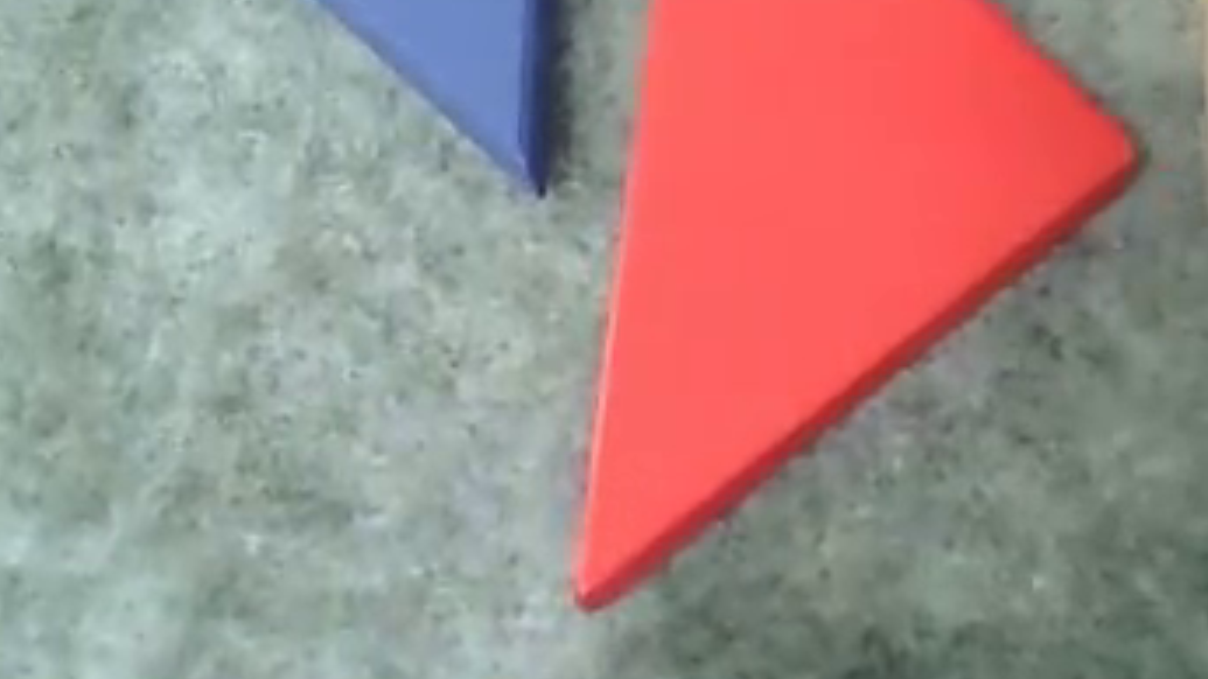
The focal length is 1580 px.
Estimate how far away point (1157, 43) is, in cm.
16.1
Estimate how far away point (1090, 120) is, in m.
0.15
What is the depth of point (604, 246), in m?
0.17
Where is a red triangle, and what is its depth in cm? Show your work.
Position in the image: (859, 155)
Opposite edges: (632, 164), (1080, 223)
Span in pixels = √((1080 − 632)² + (223 − 164)²) = 452 px
Real span ≈ 4.4 cm
Depth = focal length × real span / span in pixels = 1580 × 4.4 / 452 = 15.4 cm
